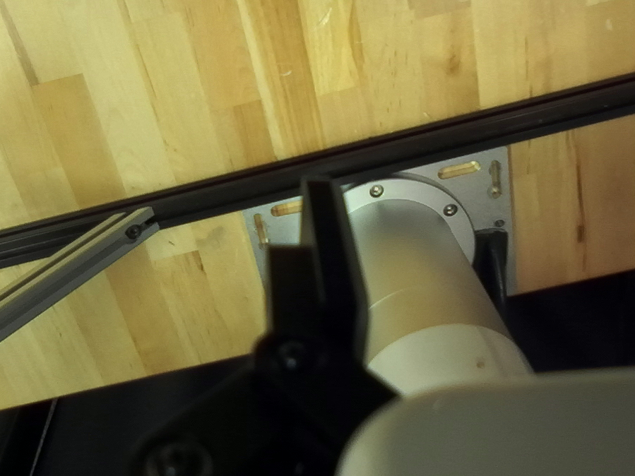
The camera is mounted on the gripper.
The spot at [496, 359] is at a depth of 14.5 inches.
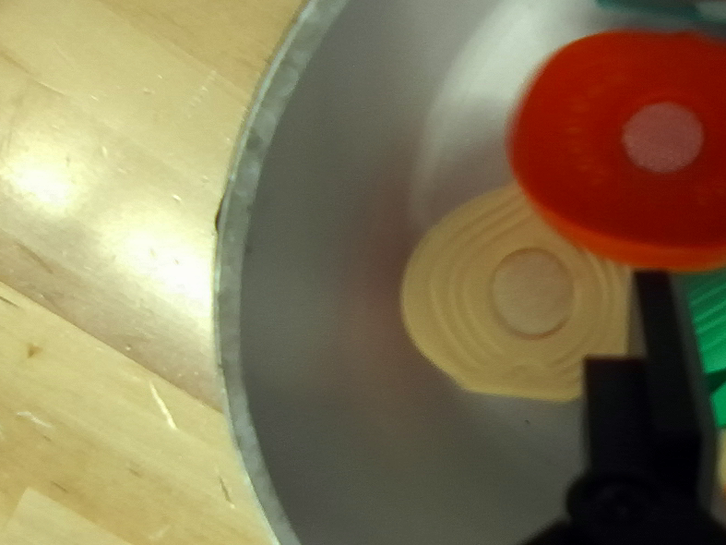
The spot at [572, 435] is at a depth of 9.3 inches.
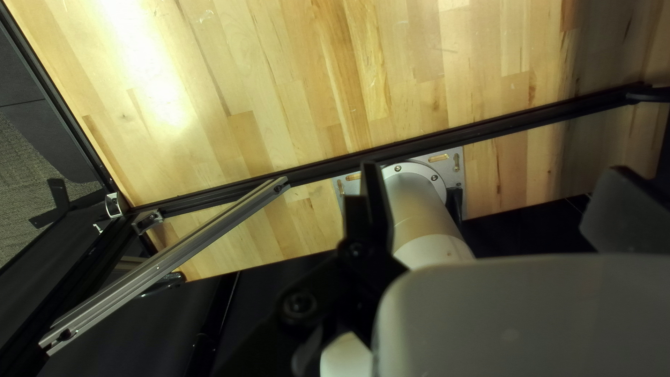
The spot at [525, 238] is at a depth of 24.8 inches.
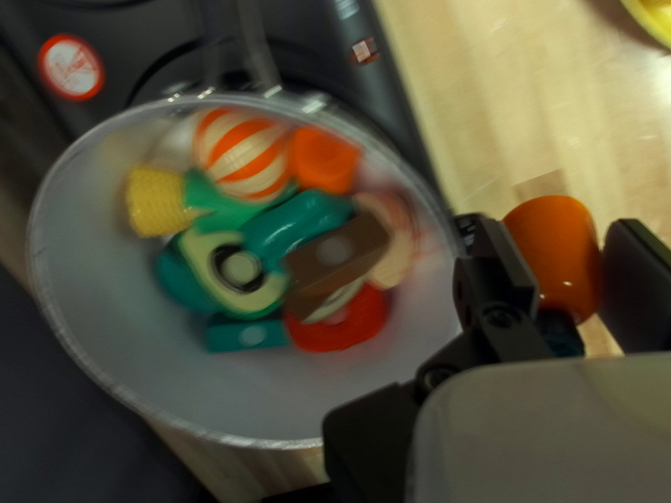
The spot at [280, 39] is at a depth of 10.3 inches.
